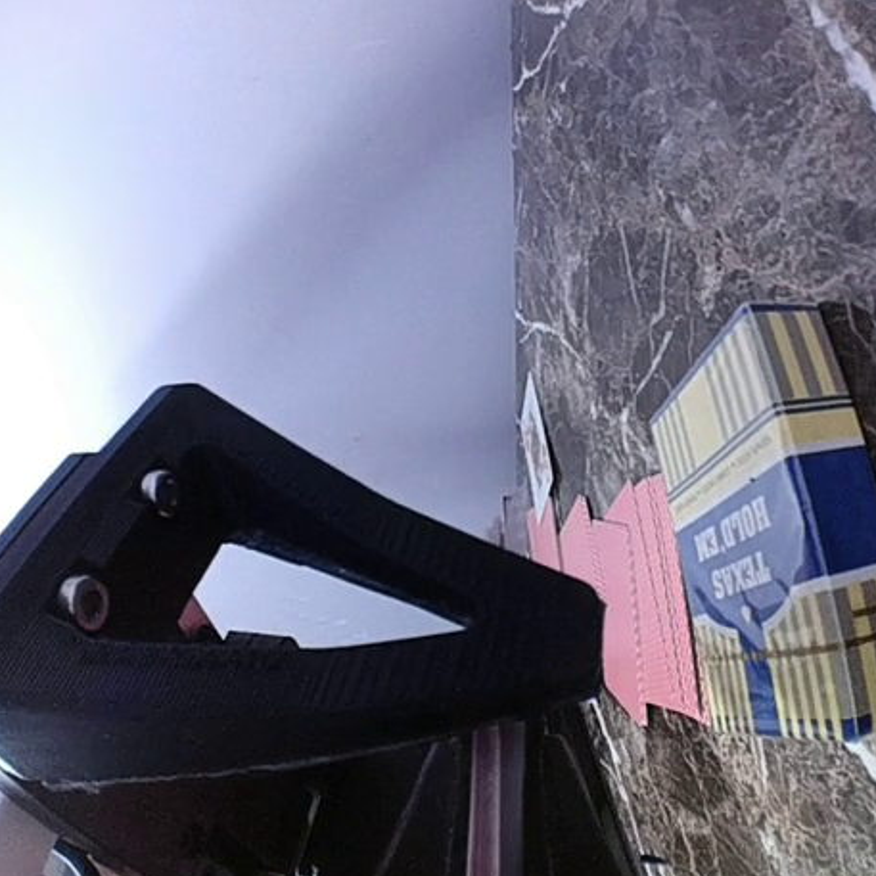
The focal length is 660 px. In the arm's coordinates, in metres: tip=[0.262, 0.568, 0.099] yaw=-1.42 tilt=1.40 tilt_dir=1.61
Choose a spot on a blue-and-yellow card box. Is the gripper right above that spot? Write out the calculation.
Blue-and-yellow card box: at (792, 576)
Going straight down, the gripper lands at: (839, 690)
Error right in the picture ≈ -0.021 m
Error up in the picture ≈ 0.013 m
Picture right, in the arm's axes = (cos(yaw), sin(yaw)) = (cos(-1.42), sin(-1.42)) = (0.150, -0.989)
Picture up, in the arm's axes = (-sin(yaw), cos(yaw)) = (0.989, 0.150)
Move = error right * picture right + error up * picture up = -0.021 * (0.150, -0.989) + 0.013 * (0.989, 0.150) = (0.010, 0.023) m
New position = tip + move = (0.262, 0.568) + (0.010, 0.023) = (0.272, 0.591) m
Distance to move = sqrt(0.010^2 + 0.023^2) = 0.025 m
Lined up (within 0.02 m)? 0.025 >= 0.02, so no
